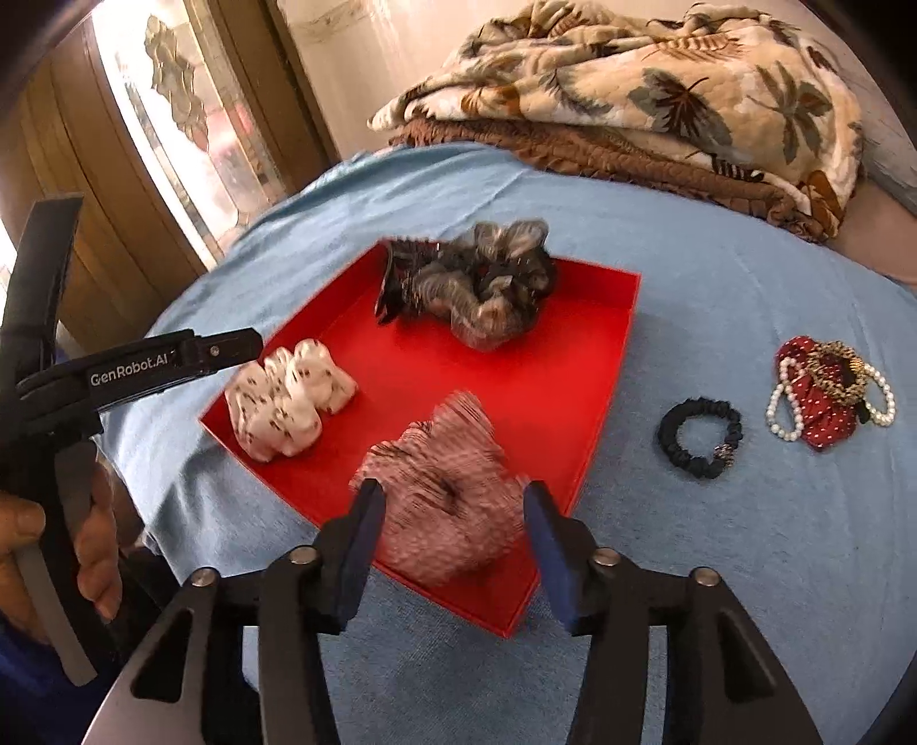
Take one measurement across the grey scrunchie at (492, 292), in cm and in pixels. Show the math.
Actual size ≈ 12.5 cm
Edge pixels: (379, 291), (556, 282)
Size in pixels = sqrt((556 - 379)^2 + (291 - 282)^2) = 177 px
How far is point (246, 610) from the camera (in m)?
0.061
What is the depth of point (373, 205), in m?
0.463
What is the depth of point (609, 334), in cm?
22.0
